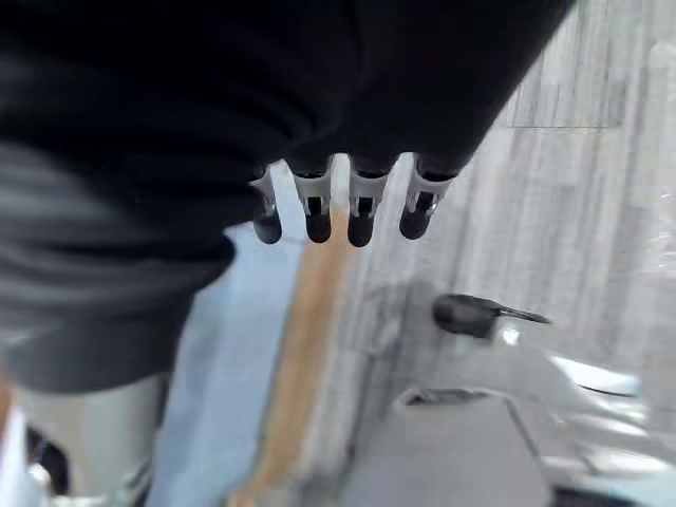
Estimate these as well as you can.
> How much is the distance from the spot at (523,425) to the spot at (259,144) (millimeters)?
~193 mm
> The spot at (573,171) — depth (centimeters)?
That's 55.3 cm.
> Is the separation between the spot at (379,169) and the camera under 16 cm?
Yes
